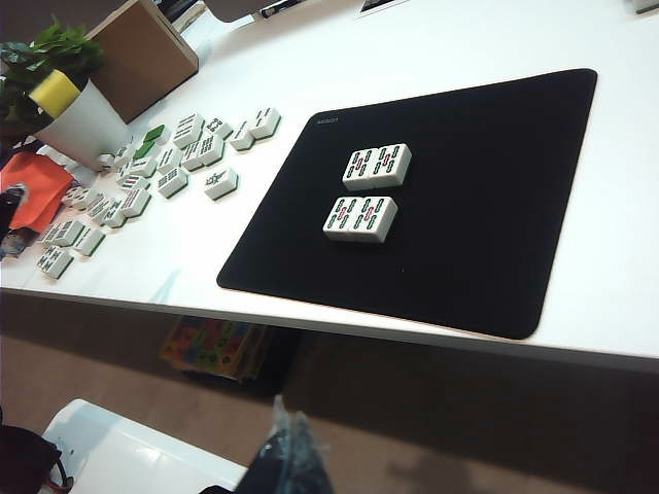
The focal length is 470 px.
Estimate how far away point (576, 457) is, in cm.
98.7
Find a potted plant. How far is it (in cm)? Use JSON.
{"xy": [88, 131], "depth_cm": 93.6}
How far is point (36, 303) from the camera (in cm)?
271.3
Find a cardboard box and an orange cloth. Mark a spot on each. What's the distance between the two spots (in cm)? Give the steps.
Cardboard box: pixel (149, 59), depth ≈ 101.3 cm
Orange cloth: pixel (44, 179), depth ≈ 96.9 cm
Gap across the image ≈ 33.2 cm
Depth gap = 101.3 - 96.9 = 4.4 cm
Straight-line distance = √(gap across the image² + depth gap²) = √(33.2² + 4.4²) = 33.5 cm
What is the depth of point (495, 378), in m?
1.17
